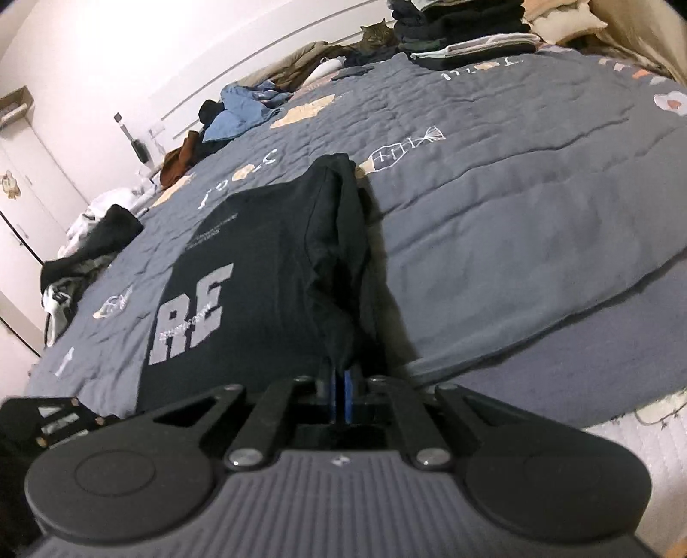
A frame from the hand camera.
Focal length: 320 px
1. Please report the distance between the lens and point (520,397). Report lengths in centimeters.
13.7cm
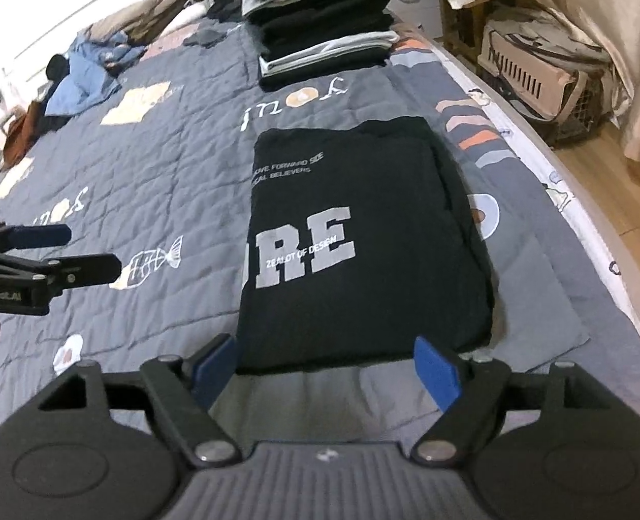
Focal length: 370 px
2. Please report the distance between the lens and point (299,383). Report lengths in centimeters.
33.7cm
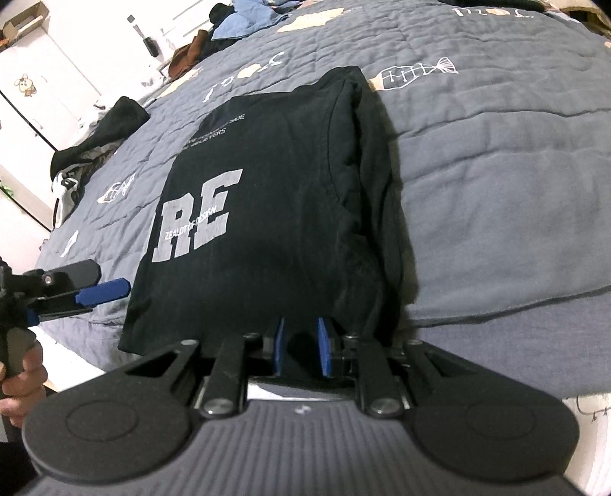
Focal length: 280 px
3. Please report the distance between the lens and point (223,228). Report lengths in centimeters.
21.8cm
